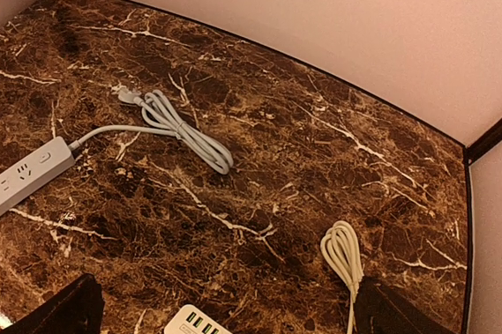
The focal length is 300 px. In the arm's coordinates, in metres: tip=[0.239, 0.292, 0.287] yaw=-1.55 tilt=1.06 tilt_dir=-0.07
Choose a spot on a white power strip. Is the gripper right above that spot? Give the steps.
White power strip: pixel (52, 159)
Spot straight below the gripper: (193, 316)
Offset right in the picture ≈ -0.208 m
Offset up in the picture ≈ 0.180 m
Picture right, in the arm's axes = (cos(yaw), sin(yaw)) = (cos(-1.55), sin(-1.55)) = (0.021, -1.000)
Picture up, in the arm's axes = (-sin(yaw), cos(yaw)) = (1.000, 0.021)
Move = offset right × picture right + offset up × picture up = -0.208 × (0.021, -1.000) + 0.180 × (1.000, 0.021) = (0.176, 0.212) m
Target = tip + move = (0.239, 0.292) + (0.176, 0.212) = (0.415, 0.504) m
Length of the move = √(0.176² + 0.212²) = 0.276 m
Lined up (within 0.02 m)? 0.276 ≥ 0.02, so no
